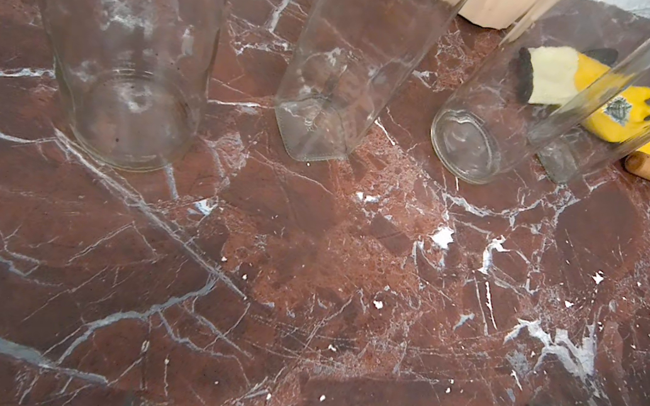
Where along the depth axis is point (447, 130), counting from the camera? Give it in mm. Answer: Approximately 345 mm
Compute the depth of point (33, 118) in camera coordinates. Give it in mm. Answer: Approximately 241 mm
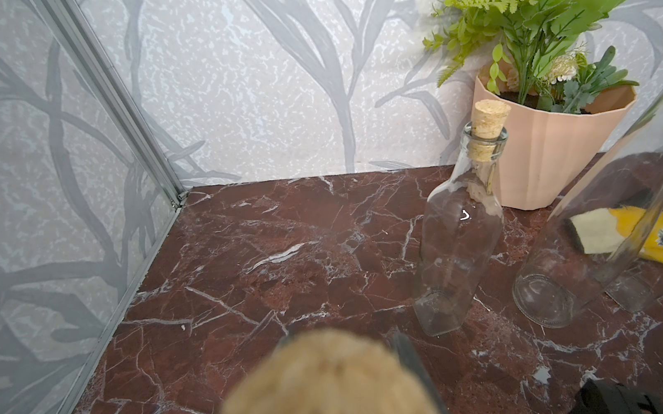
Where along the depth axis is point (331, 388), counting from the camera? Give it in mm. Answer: Approximately 73 mm
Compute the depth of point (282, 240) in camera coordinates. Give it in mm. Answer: Approximately 487 mm
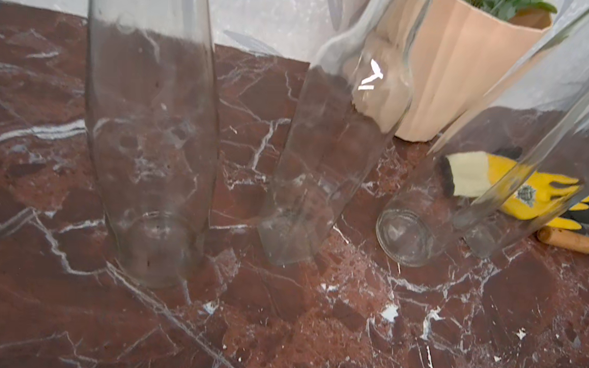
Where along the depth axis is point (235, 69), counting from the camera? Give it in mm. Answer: Approximately 486 mm
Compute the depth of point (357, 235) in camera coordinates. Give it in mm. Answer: Approximately 381 mm
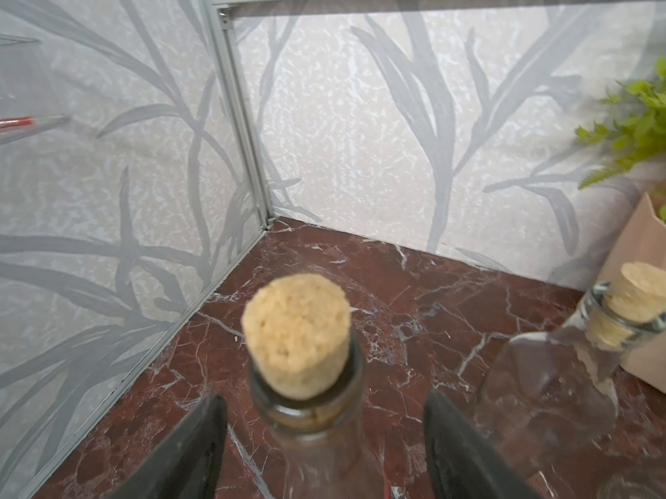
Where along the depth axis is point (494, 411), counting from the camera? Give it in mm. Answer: Approximately 228 mm
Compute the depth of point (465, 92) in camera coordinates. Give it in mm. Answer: Approximately 399 mm
